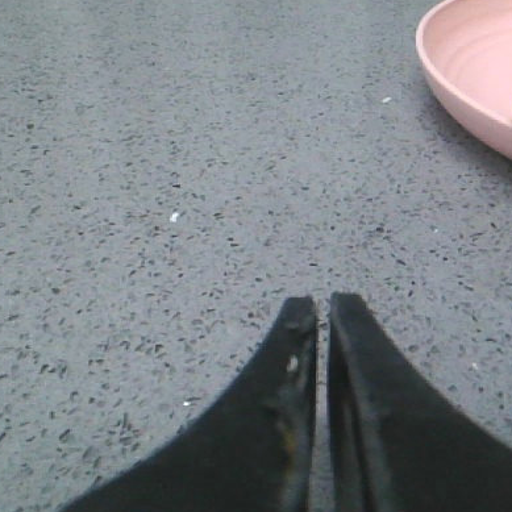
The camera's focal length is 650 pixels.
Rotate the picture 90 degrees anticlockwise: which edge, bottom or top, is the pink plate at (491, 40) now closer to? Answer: top
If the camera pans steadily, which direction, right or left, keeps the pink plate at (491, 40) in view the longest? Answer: right
